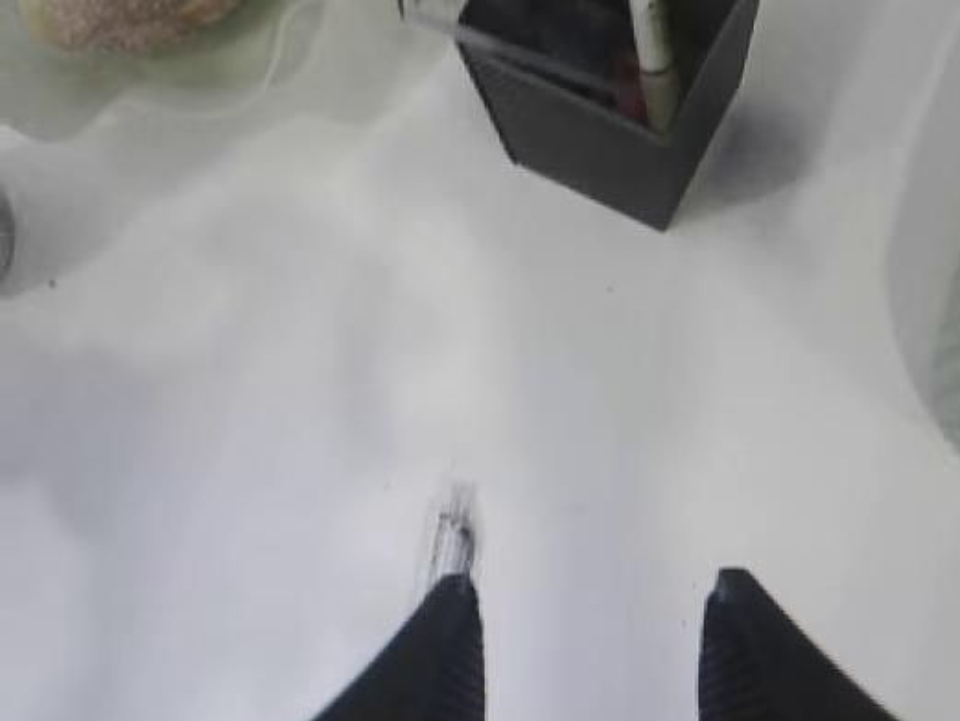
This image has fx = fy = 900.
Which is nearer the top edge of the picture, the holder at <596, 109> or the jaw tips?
The holder at <596, 109> is closer to the top edge than the jaw tips.
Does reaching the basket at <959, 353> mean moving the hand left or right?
It's right for the basket at <959, 353>.
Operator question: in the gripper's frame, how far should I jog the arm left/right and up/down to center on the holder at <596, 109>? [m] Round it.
The gripper should go 0.01 m right and 0.04 m up.
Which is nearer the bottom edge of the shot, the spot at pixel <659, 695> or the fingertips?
The spot at pixel <659, 695> is nearer the bottom of the shot than the fingertips.
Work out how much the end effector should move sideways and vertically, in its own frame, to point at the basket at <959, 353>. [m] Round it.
Shift 0.12 m right and 0.03 m down.
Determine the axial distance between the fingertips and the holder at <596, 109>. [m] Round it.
0.18 m more.
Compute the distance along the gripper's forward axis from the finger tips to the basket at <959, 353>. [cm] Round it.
Still 16 cm.
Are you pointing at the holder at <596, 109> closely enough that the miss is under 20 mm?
nope
